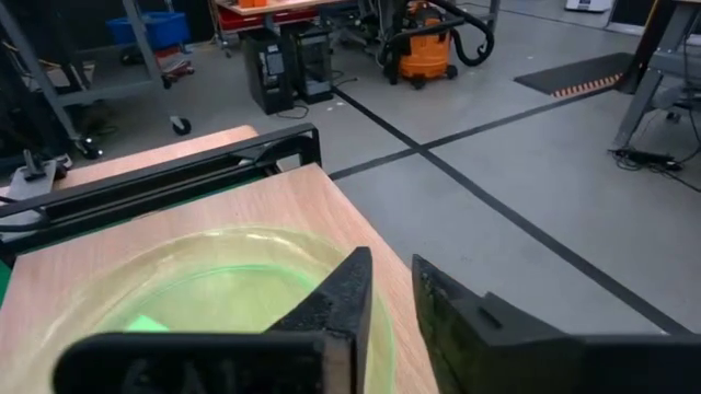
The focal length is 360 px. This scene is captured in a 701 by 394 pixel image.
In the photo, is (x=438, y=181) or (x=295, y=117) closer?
(x=438, y=181)

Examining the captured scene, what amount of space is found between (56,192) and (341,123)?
210.7cm

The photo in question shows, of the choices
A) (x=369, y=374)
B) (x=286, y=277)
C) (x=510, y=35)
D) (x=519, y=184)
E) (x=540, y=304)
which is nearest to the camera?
(x=369, y=374)

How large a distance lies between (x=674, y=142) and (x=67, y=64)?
3693 mm

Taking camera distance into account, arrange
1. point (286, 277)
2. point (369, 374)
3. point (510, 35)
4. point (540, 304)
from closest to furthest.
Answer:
point (369, 374) < point (286, 277) < point (540, 304) < point (510, 35)

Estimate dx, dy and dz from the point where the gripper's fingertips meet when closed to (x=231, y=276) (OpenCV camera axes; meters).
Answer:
(-0.075, 0.023, 0.081)

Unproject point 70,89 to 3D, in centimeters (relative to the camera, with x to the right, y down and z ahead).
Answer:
(-177.0, -68.9, 219.9)

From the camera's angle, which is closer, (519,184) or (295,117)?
(519,184)

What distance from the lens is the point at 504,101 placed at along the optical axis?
2.652 metres

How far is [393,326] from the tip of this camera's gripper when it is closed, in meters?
0.066

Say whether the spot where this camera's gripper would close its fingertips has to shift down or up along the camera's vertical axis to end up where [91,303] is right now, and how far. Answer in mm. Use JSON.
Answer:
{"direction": "down", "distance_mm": 35}

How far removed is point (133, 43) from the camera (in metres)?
2.856

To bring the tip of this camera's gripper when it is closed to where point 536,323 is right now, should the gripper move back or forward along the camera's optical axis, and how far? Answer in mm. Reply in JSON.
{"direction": "back", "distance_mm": 47}

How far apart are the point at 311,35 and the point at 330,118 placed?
66.1 centimetres

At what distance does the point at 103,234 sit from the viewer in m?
0.221

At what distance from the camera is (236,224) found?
22.2 centimetres

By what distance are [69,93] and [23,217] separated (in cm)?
227.1

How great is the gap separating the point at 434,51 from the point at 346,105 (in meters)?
0.868

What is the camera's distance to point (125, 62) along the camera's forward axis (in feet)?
8.416

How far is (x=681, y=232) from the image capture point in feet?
5.053

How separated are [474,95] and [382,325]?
2.900m

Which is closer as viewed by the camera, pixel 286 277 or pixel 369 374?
pixel 369 374

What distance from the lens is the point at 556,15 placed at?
175.38 inches

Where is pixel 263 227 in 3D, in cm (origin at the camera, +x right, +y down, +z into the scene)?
(-5.5, 1.8, 22.0)

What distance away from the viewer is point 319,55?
2.738m

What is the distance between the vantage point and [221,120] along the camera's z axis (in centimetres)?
258.5

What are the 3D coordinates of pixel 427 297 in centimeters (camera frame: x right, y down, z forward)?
(1.8, 2.4, 8.4)
